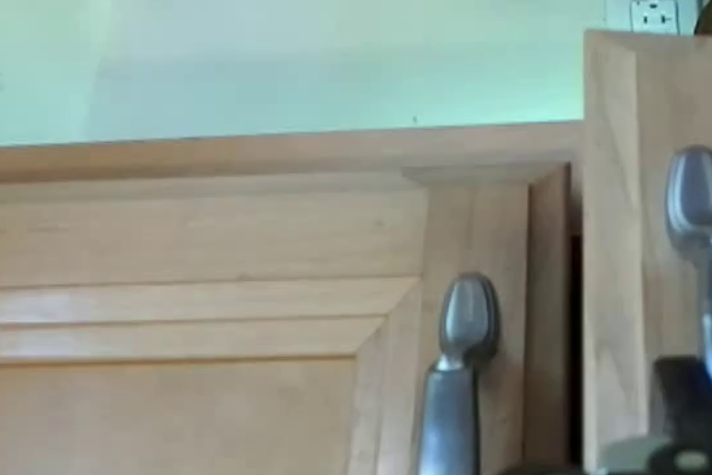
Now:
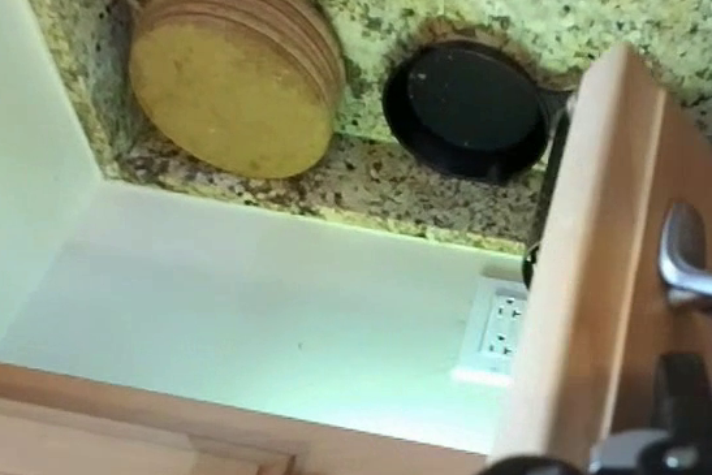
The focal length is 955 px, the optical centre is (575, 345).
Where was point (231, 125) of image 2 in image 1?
out of view
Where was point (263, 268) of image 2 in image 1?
[342, 38]
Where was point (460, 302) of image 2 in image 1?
[593, 16]
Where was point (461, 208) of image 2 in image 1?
out of view
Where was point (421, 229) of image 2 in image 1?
out of view
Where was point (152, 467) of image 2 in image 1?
[369, 225]
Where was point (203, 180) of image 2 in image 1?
out of view
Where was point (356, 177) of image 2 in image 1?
out of view
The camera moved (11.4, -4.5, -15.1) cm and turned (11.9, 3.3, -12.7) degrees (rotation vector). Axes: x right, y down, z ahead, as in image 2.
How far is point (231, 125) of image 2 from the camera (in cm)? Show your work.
In image 1: out of view, so can't triangulate
Depth by eye ~ 86.8 cm
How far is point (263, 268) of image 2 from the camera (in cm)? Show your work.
In image 1: (342, 38)
Lens distortion: small
Corrected for the turn = (342, 38) rotated by (-11.9, -3.3, 12.7) degrees = (346, 194)
Shift in x = 346 - 263 = 83 px
Pixels from centre = 346 - 575 = -229 px
Depth = (focal length * move right - pixels from centre * move ahead) / shift = (955 * 11.4 - (-229) * (-15.1)) / 83 = (10887 - 3457.9) / 83 = 7429.1 / 83 = 89.5 cm
